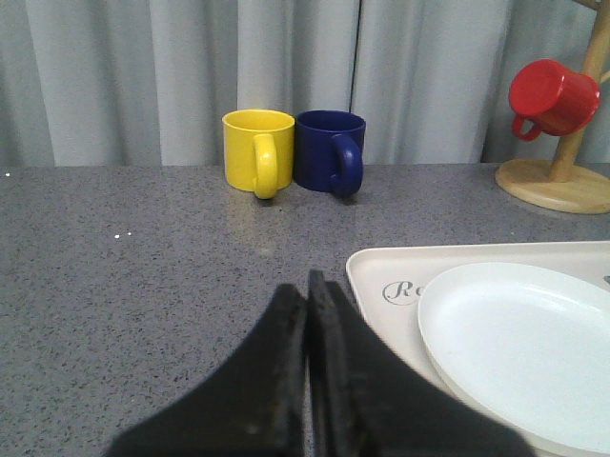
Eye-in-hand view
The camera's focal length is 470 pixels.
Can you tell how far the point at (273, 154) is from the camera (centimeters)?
~52.5 cm

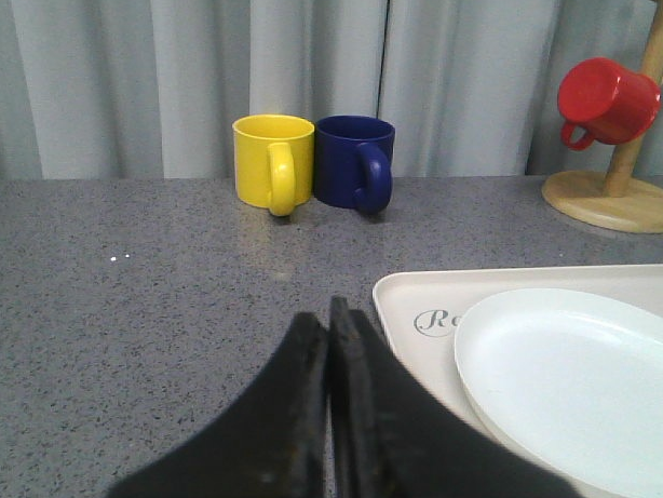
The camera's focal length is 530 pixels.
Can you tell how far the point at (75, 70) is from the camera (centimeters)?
~57.1 cm

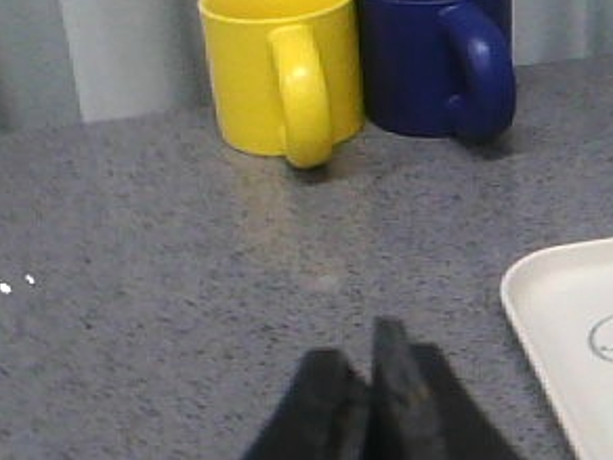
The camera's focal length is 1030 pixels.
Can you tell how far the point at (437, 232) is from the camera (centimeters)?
~49.4 cm

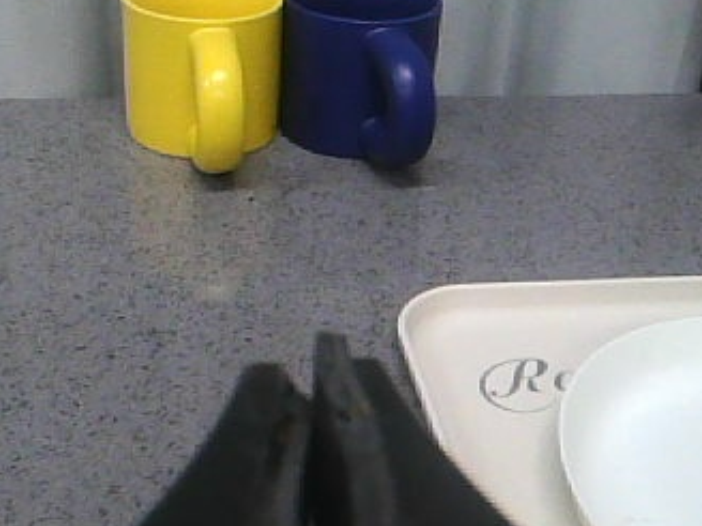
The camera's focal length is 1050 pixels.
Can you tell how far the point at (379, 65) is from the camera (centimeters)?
~54.0 cm

